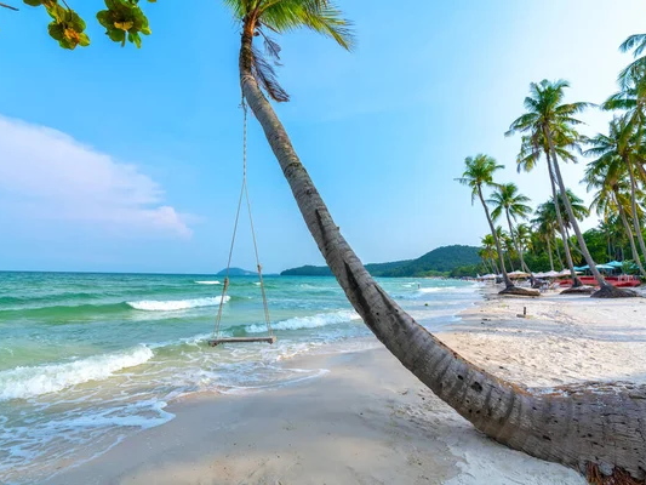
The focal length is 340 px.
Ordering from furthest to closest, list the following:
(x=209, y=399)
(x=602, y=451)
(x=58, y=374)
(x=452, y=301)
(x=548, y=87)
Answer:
(x=452, y=301) → (x=548, y=87) → (x=58, y=374) → (x=209, y=399) → (x=602, y=451)

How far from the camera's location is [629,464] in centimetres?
217

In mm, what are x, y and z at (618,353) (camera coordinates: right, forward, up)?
(5166, 5910, -1939)

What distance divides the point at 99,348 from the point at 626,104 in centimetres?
2552

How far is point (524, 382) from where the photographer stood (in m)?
4.28

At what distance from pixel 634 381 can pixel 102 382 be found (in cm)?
783

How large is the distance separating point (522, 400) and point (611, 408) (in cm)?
56

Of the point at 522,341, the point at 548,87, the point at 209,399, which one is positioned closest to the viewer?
the point at 209,399

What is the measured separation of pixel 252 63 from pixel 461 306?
63.0 feet

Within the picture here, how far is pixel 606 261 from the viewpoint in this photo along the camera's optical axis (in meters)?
46.7

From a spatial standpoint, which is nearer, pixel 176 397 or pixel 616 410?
pixel 616 410

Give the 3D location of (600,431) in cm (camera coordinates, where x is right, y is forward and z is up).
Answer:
(188, 230, -128)

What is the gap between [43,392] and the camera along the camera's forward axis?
521cm

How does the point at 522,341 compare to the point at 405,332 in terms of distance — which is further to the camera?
the point at 522,341

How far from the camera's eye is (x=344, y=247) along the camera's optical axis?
2794 millimetres

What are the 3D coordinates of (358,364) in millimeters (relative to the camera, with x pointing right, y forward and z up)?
(645, 6215, -2250)

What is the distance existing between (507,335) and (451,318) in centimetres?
552

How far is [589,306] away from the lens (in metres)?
13.6

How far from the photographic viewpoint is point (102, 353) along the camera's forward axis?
308 inches

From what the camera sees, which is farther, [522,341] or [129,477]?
[522,341]

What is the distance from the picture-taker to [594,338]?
7.25 m

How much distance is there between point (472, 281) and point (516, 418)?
3322 inches

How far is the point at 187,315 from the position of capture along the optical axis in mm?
15602
